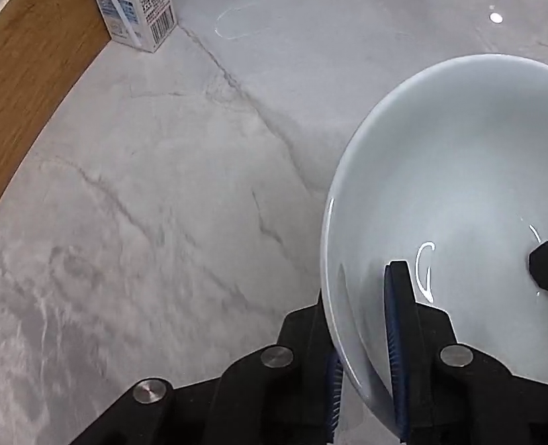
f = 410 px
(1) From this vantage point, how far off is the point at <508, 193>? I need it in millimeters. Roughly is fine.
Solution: ~128 mm
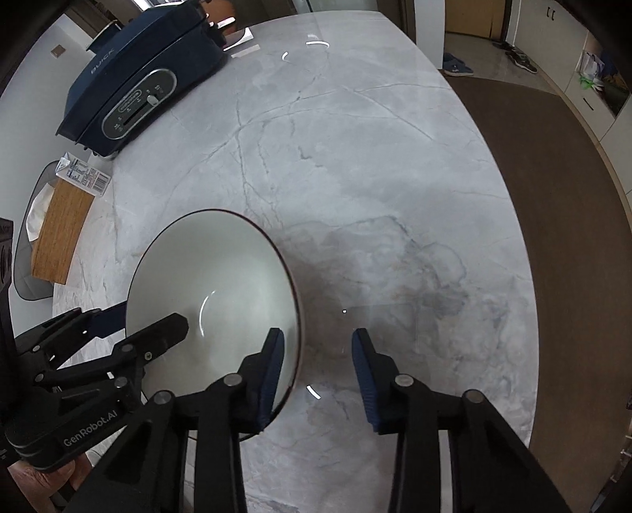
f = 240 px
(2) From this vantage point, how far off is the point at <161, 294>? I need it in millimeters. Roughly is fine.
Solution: ~134 mm
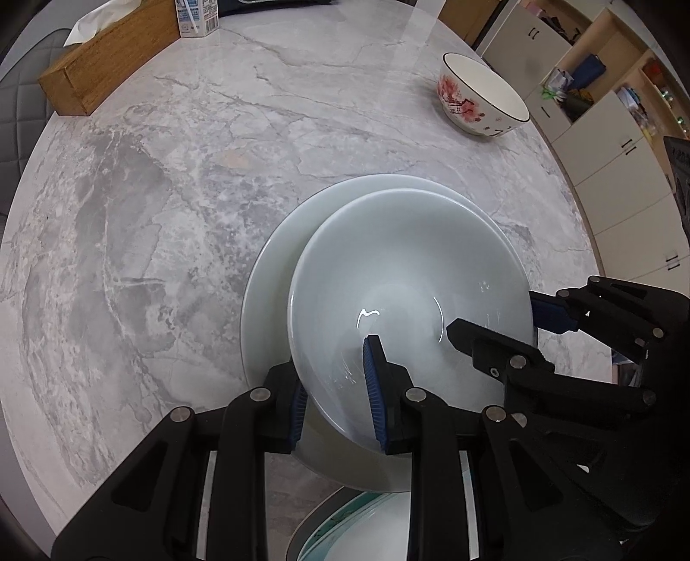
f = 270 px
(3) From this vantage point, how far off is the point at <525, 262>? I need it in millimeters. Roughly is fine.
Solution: ~211 mm
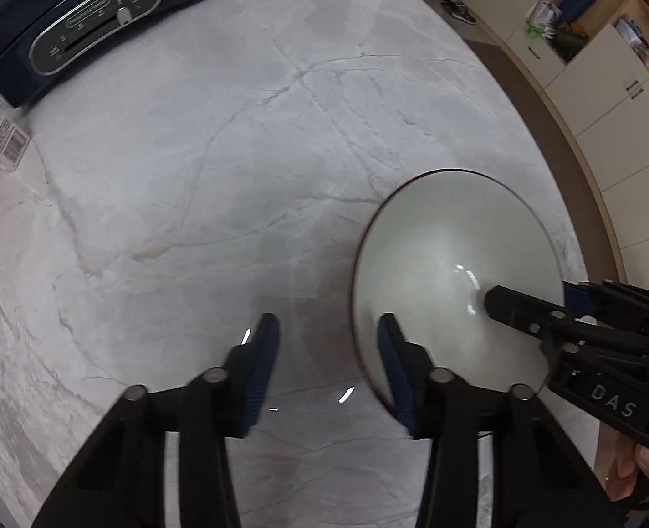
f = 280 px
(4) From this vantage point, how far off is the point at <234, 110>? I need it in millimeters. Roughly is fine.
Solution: ~162 mm
